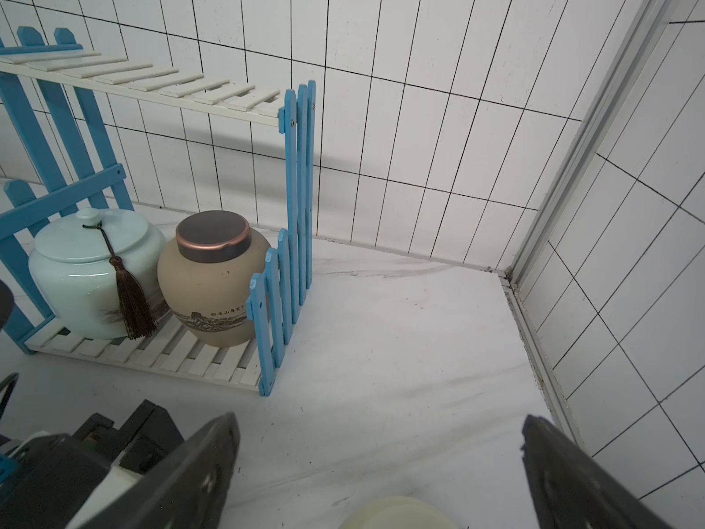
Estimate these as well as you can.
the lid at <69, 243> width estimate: 0.06 m.
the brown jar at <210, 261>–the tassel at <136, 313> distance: 0.11 m.
